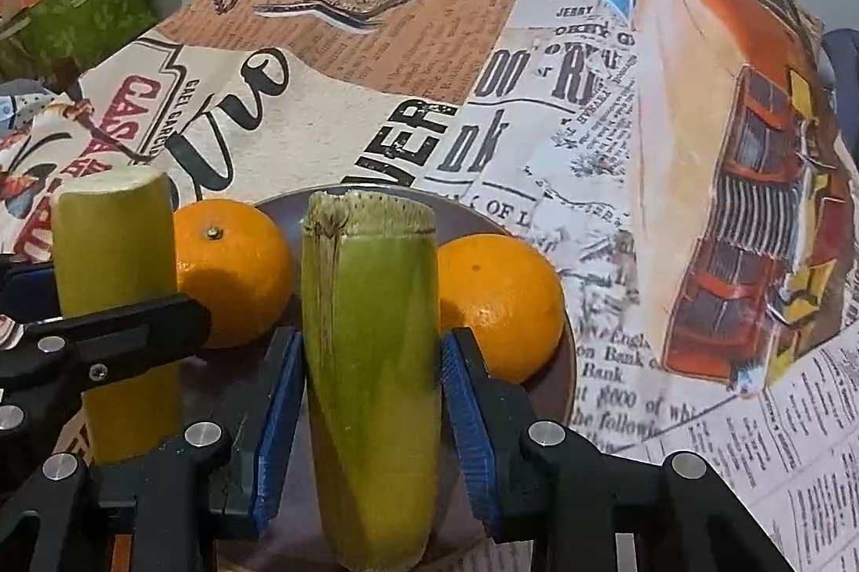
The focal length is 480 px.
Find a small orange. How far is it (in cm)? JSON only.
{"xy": [233, 257], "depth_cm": 18.5}
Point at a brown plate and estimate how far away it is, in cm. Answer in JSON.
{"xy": [294, 553], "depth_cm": 13.6}
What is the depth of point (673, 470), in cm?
6.1
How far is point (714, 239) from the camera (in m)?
0.20
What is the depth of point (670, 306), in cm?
18.7
